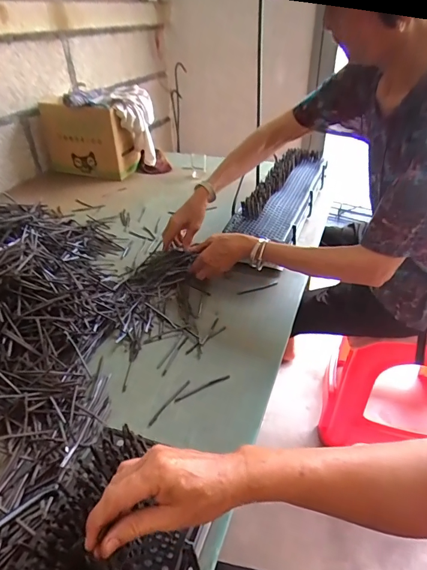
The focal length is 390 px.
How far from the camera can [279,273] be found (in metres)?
0.888

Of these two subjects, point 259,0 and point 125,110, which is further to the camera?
point 125,110

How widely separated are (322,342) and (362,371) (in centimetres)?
34.4

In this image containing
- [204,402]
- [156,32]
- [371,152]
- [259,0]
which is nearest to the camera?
[204,402]

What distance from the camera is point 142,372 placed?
0.655m

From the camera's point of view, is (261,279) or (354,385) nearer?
(261,279)

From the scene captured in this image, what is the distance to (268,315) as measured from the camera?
822mm

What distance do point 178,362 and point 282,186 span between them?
0.660m

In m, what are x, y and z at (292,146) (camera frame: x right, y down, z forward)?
(0.262, -0.460, 1.295)

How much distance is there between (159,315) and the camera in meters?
0.771

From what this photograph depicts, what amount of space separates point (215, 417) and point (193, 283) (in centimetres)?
34.8

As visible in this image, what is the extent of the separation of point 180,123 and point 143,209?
1.233 metres

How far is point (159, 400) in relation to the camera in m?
0.604

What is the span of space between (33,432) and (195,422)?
0.227 m

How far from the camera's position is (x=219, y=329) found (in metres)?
0.740

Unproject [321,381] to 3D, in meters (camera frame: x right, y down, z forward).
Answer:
(0.400, 0.355, 1.438)

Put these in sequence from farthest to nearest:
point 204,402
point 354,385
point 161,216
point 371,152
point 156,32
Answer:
point 156,32 > point 161,216 > point 354,385 > point 371,152 > point 204,402

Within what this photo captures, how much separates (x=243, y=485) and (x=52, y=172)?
4.778 ft

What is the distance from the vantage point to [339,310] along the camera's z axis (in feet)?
2.985

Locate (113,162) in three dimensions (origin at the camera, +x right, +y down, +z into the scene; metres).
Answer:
(-0.362, -0.444, 1.411)

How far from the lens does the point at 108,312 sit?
746mm

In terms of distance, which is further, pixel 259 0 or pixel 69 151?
pixel 69 151

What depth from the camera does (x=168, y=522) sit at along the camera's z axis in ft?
1.023
